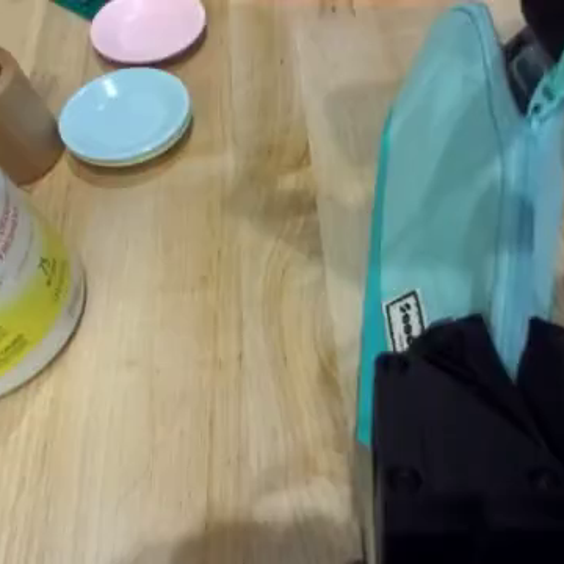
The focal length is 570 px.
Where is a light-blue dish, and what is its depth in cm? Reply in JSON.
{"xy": [126, 113], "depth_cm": 35.4}
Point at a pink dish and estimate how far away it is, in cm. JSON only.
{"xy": [151, 27], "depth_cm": 40.1}
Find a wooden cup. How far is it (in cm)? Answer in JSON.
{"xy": [0, 110], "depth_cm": 30.4}
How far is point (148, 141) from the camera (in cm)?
33.8
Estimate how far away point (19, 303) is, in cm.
24.9
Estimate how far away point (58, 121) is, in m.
0.366
